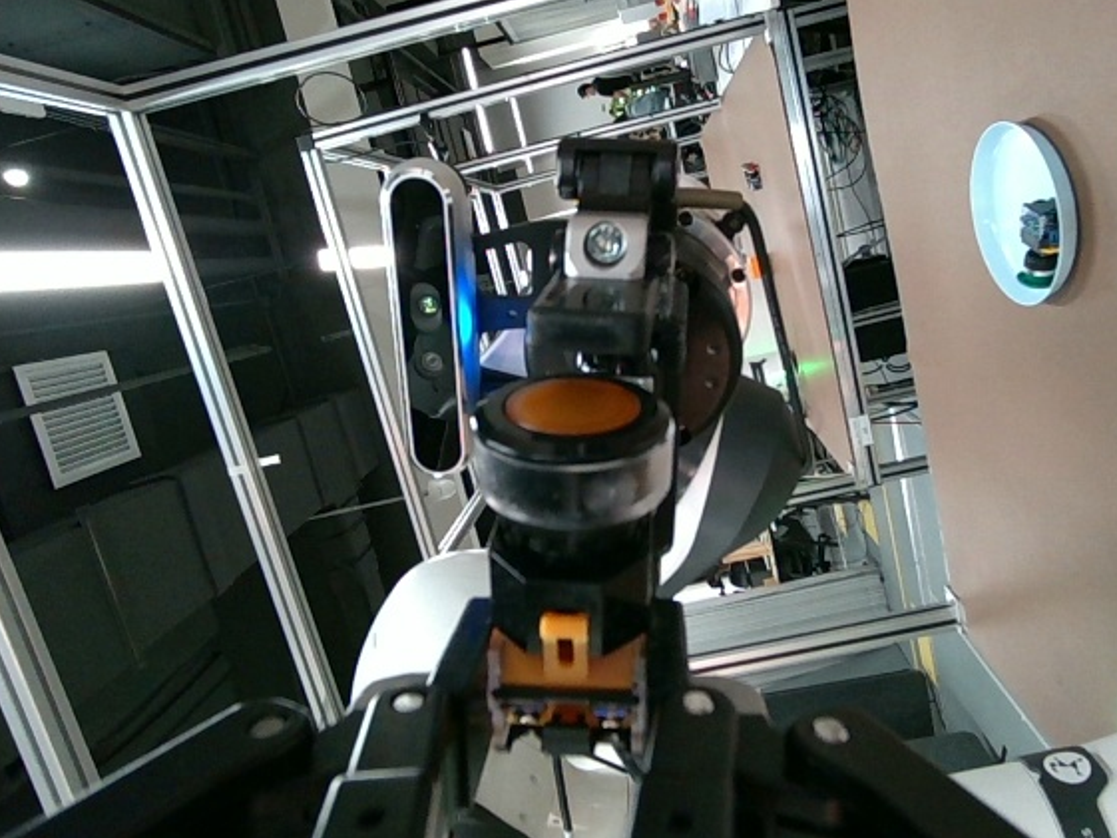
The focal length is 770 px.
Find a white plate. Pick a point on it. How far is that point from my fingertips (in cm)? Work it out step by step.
Where the fingertips would meet: at (577, 646), depth ≈ 16.4 cm
White plate: at (1018, 168), depth ≈ 75.5 cm
Ahead = object depth - fingertip depth = 75.5 - 16.4 = 59.1 cm
Right of the fingertips ≈ 39.5 cm
Down from the fingertips ≈ -25.5 cm
Straight-line distance = √(ahead² + right² + down²) = √(59.1² + 39.5² + (-25.5)²) = 75.5 cm
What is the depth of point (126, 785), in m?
0.099
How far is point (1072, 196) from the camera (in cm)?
67.2
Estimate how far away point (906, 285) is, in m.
1.219
